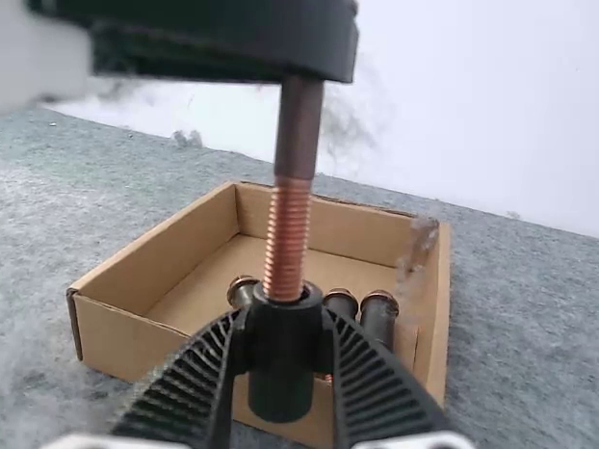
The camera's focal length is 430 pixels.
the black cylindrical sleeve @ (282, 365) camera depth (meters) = 0.11
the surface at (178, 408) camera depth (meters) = 0.09
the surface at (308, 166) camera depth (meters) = 0.10
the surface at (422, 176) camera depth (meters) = 0.47
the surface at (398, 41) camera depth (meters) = 0.42
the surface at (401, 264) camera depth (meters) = 0.32
